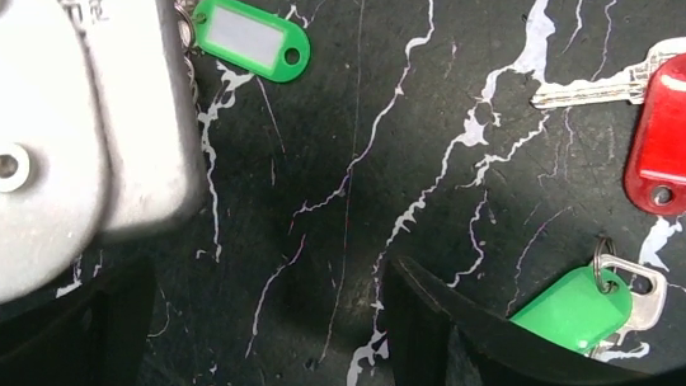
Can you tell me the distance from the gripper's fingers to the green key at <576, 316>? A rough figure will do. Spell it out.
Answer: Four inches.
